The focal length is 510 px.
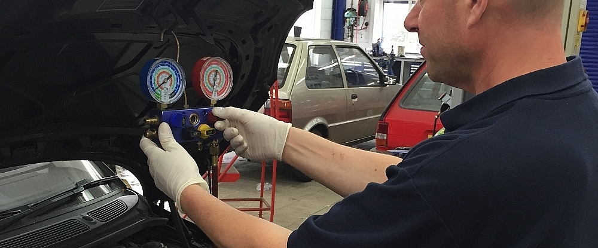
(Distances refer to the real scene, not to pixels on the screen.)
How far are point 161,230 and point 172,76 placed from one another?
60cm

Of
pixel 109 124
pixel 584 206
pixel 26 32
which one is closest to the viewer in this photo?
pixel 584 206

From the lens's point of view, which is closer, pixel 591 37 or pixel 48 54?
pixel 48 54

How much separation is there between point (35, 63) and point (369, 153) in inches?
39.2

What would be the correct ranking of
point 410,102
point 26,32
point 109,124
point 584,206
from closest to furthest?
1. point 584,206
2. point 26,32
3. point 109,124
4. point 410,102

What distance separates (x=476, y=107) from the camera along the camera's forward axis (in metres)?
0.97

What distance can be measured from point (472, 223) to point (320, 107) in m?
3.90

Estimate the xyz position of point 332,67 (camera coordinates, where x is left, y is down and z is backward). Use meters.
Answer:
(-0.33, -0.56, -5.01)

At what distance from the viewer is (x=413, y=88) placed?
4004mm

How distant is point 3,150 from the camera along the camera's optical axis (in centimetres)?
134

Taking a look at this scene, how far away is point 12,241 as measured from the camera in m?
1.46

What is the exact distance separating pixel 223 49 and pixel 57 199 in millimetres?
743

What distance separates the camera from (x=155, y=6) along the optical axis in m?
1.31

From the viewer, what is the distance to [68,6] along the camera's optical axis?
111 centimetres

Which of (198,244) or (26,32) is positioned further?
(198,244)

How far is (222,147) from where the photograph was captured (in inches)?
70.2

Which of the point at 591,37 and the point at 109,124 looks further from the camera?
the point at 591,37

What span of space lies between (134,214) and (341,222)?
962 mm

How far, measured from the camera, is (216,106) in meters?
1.72

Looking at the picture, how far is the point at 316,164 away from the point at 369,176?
177 mm

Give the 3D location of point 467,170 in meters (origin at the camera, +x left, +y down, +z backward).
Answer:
(-0.28, 0.08, -0.85)

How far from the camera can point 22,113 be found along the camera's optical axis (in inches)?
52.6

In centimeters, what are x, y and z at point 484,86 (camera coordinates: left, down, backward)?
(-37, -8, -102)
